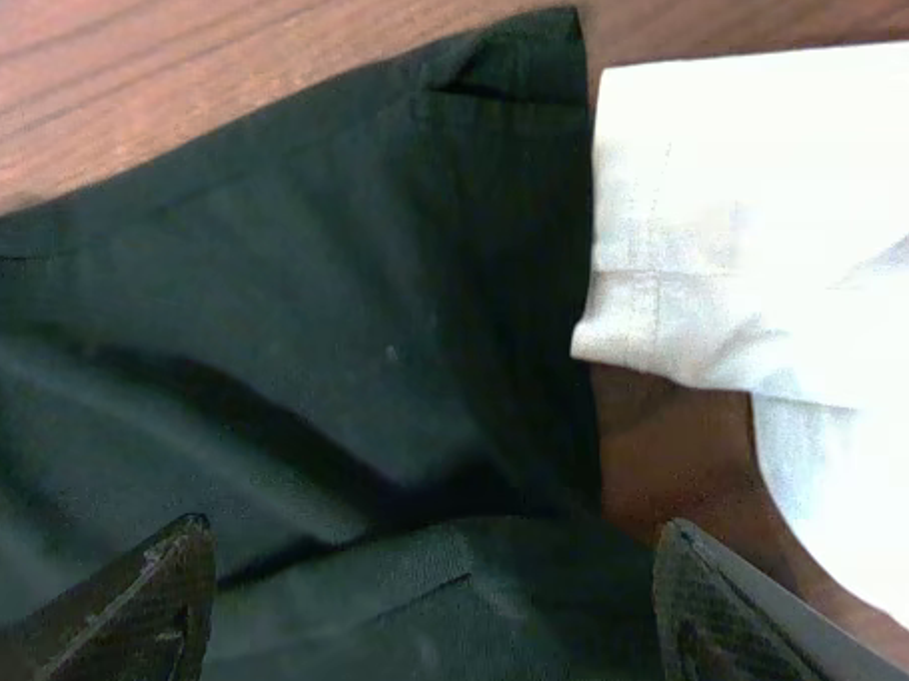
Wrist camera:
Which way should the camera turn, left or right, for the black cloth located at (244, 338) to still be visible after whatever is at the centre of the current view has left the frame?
left
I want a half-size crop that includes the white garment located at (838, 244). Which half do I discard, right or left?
left
